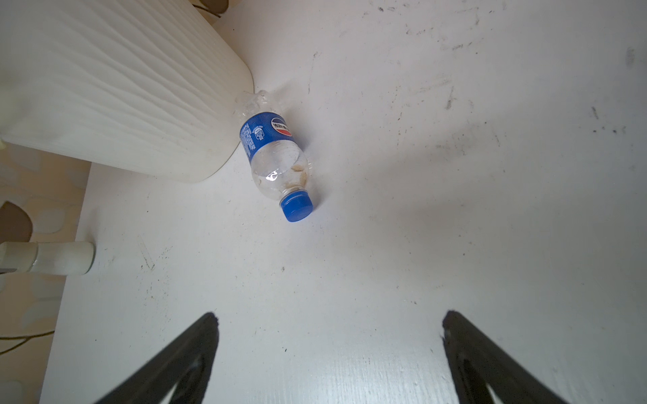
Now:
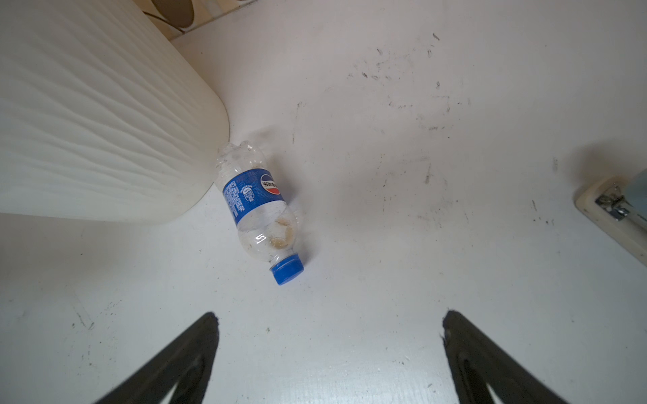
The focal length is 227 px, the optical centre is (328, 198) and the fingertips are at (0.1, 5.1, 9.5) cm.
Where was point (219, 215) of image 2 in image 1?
[244, 169]
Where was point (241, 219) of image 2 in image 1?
[252, 157]
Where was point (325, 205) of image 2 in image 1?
[337, 147]
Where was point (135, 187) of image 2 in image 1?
[169, 136]
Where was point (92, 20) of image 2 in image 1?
out of view
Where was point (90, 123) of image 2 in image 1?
[124, 69]
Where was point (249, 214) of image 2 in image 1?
[259, 151]
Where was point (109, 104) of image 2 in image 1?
[138, 53]
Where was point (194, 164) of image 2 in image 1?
[219, 119]
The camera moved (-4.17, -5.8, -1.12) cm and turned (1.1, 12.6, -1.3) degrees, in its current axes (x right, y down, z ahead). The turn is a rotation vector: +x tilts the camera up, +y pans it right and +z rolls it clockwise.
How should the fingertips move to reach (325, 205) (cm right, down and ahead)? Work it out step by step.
Match in image 1: (337, 147)
Lens distortion: small, but non-square pixels can throw off triangulation
Depth ≈ 27.1 cm
Right of the camera = (x − centre x) × depth ÷ focal length = (325 − 328) × 27.1 ÷ 227 = -0.4 cm
Down from the camera = (y − centre y) × depth ÷ focal length = (205 − 198) × 27.1 ÷ 227 = 0.8 cm
Offset = (right, down, depth) − fingertips = (-0.4, 0.8, 27.1) − (0.1, 5.1, 9.5) = (-0.5, -4.3, 17.6) cm
Would the fingertips close on that exact spot? no
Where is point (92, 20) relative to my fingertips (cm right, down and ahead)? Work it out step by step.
Match in image 1: out of view, so can't triangulate
Depth ≈ 16.8 cm
Right of the camera ≈ -17.6 cm
Down from the camera ≈ -12.3 cm
Offset = (right, down, depth) − fingertips = (-17.6, -12.3, 16.8) − (0.1, 5.1, 9.5) = (-17.7, -17.4, 7.3) cm
Would the fingertips close on that exact spot? no
